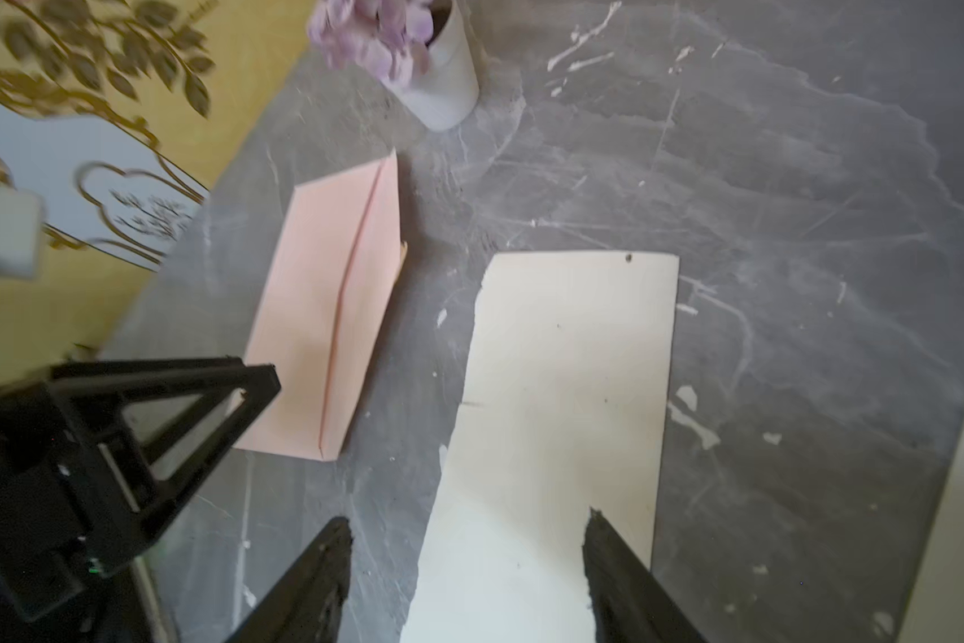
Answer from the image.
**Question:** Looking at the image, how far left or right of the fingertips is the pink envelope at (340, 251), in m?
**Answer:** Left: 0.10 m.

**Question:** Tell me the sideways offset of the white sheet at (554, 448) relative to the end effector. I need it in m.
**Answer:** Right: 0.04 m.

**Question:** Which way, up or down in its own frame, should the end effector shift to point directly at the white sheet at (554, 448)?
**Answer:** Down.

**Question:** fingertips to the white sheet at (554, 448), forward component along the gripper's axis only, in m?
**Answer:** 0.07 m.

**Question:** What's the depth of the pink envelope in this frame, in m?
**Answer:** 0.30 m.

